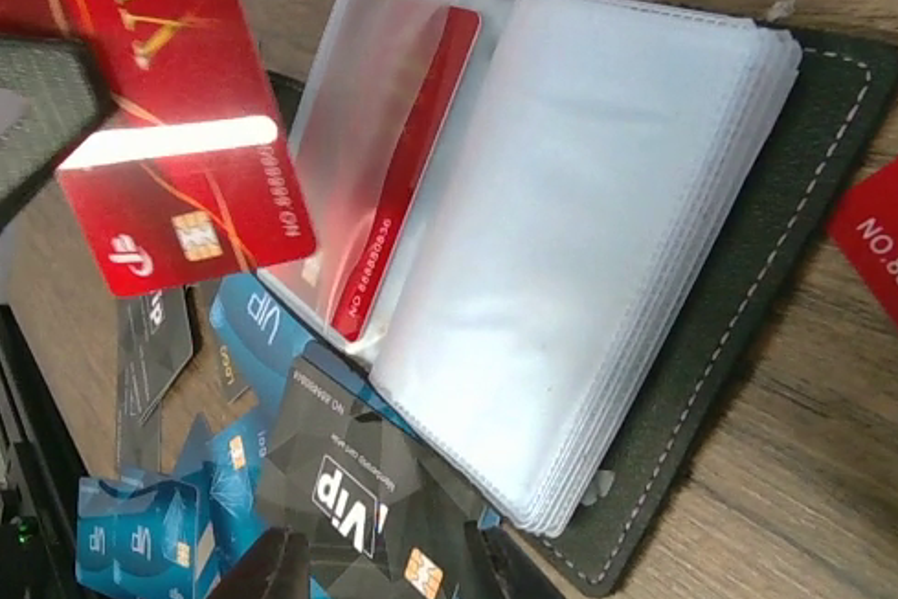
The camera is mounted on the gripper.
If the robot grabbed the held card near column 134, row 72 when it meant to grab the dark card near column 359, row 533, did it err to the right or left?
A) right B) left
B

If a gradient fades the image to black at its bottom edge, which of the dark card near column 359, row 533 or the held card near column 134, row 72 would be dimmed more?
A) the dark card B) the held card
A

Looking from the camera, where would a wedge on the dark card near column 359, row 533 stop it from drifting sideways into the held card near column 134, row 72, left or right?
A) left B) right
A

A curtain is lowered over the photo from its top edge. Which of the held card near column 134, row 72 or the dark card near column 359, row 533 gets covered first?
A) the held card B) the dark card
A

